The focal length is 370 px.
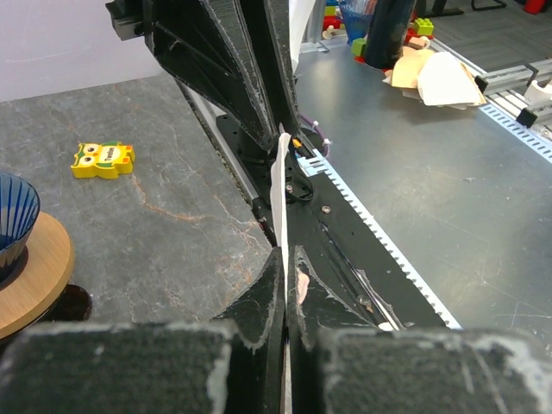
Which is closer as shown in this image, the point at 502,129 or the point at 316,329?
the point at 316,329

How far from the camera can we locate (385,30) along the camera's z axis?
67.4cm

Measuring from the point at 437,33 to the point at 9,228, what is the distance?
3155mm

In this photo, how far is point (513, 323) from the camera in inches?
15.02

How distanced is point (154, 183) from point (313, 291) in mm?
430

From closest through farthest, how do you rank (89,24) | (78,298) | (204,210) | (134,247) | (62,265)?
(62,265), (78,298), (134,247), (204,210), (89,24)

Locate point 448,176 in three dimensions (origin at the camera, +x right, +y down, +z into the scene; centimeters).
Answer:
(25.0, -4.4, 52.9)

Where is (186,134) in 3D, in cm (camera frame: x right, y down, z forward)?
(-13.2, -10.7, 56.0)

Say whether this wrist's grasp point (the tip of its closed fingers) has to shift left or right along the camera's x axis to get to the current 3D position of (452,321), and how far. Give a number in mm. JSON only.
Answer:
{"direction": "right", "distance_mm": 180}

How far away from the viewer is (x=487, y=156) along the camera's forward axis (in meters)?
0.565

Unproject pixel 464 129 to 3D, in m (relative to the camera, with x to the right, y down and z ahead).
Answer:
(0.315, -0.129, 0.608)

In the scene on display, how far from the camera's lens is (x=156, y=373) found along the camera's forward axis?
32mm

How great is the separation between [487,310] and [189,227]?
1.138ft

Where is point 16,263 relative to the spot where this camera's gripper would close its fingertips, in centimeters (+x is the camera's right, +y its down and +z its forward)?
(-20.0, 2.3, 13.9)

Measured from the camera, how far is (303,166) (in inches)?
20.74

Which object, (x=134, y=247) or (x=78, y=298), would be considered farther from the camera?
(x=134, y=247)

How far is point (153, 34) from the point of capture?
185mm

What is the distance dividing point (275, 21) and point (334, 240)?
307 mm

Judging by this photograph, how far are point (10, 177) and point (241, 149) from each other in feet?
0.933

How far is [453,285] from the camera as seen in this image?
1.347 feet

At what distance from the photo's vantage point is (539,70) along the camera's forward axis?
72.3 cm

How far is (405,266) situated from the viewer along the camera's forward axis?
42.5cm

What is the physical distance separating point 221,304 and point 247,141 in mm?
220

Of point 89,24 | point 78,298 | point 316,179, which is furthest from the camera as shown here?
point 89,24

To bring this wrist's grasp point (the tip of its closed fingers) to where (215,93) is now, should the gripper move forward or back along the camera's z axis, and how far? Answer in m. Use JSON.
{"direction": "forward", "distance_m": 0.044}

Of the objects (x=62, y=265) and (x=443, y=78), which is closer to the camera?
(x=62, y=265)

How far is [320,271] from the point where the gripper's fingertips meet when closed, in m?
0.276
